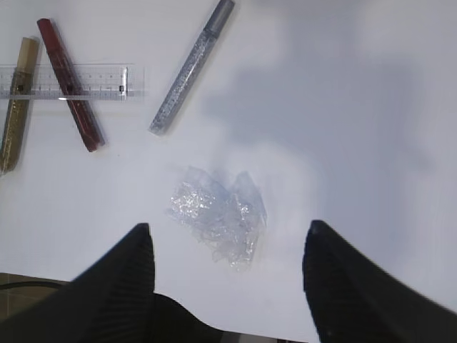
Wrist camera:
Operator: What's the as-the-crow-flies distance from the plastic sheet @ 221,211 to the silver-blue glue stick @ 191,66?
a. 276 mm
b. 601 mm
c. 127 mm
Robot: c. 127 mm
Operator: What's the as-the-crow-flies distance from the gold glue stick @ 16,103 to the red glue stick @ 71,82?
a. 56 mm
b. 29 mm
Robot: a. 56 mm
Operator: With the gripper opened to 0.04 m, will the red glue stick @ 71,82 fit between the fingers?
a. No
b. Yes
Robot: b. Yes
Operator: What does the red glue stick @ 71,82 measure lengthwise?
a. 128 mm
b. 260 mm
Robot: a. 128 mm
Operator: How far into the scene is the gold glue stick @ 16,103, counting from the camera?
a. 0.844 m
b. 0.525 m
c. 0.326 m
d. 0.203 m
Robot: c. 0.326 m
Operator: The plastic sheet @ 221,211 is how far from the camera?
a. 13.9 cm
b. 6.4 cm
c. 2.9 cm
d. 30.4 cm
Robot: d. 30.4 cm
